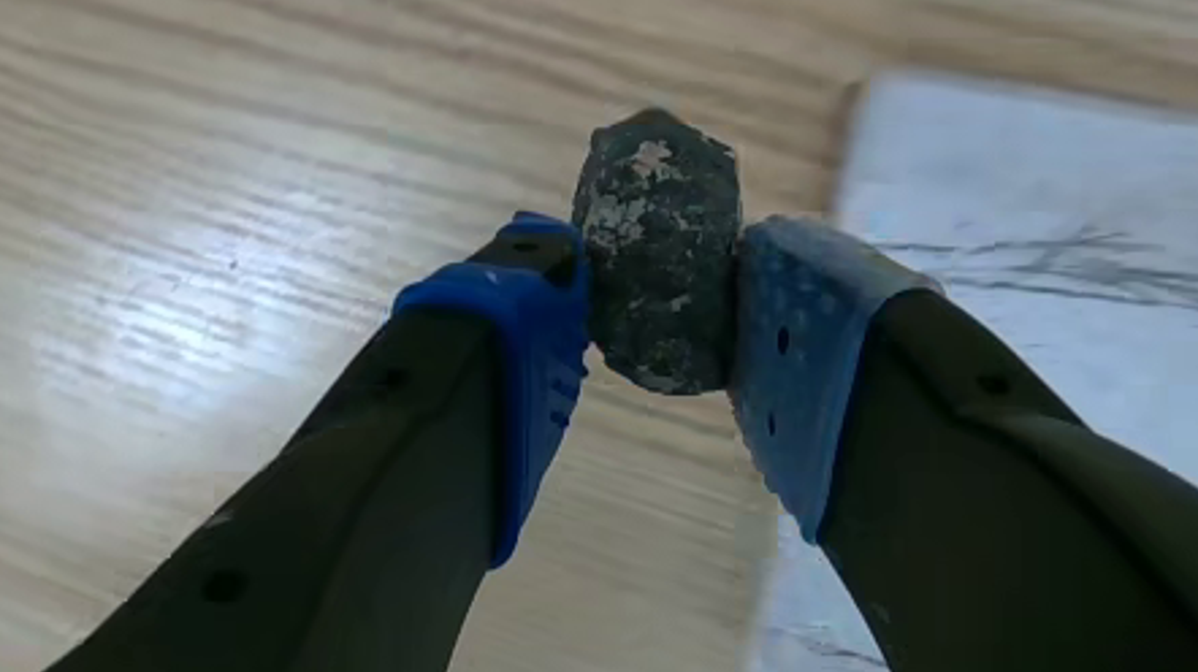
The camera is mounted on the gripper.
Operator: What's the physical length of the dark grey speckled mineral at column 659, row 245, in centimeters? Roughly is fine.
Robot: Approx. 4 cm.
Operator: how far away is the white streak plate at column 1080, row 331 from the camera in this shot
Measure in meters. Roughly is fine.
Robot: Approx. 0.14 m.
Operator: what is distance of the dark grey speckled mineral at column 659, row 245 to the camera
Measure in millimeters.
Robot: Approx. 138 mm.
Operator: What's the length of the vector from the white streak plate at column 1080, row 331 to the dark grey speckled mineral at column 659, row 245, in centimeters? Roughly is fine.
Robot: Approx. 5 cm.
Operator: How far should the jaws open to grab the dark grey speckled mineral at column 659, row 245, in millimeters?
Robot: Approx. 20 mm.
